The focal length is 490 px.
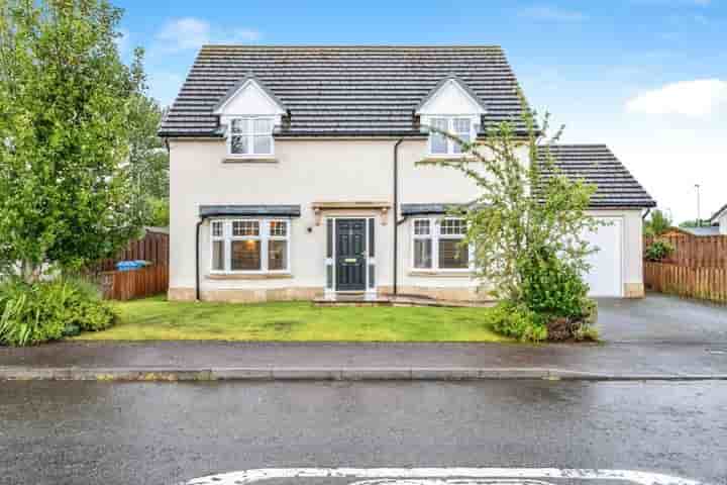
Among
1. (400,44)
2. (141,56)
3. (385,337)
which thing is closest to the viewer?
(385,337)

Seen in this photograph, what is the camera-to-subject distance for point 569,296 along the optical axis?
401 inches

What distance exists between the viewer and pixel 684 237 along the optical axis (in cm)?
1967

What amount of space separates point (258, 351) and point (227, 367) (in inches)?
47.4

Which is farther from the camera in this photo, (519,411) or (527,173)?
(527,173)

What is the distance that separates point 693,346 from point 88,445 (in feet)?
34.7

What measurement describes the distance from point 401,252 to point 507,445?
1193 cm

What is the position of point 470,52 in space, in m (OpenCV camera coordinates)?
(4.35, -7.77, 19.89)

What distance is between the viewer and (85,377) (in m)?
7.65

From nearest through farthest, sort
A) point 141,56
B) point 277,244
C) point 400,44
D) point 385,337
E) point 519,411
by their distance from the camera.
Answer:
point 519,411 < point 385,337 < point 141,56 < point 277,244 < point 400,44

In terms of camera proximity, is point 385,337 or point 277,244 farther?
point 277,244

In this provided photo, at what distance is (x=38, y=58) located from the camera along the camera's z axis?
10758 mm

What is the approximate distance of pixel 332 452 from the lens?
4684mm

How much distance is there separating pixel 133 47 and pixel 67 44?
6.92 feet

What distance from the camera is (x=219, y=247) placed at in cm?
1655

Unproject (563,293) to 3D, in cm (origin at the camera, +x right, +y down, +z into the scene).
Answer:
(419, 107, 1018)

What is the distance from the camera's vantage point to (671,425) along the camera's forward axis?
18.1ft

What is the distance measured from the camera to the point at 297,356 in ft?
27.9

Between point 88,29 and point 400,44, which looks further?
point 400,44

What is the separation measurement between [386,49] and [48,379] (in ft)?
55.9

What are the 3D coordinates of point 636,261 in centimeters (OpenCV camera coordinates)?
(1027, 70, 1831)

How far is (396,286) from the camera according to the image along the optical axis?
16656 mm

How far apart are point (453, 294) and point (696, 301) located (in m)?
8.42
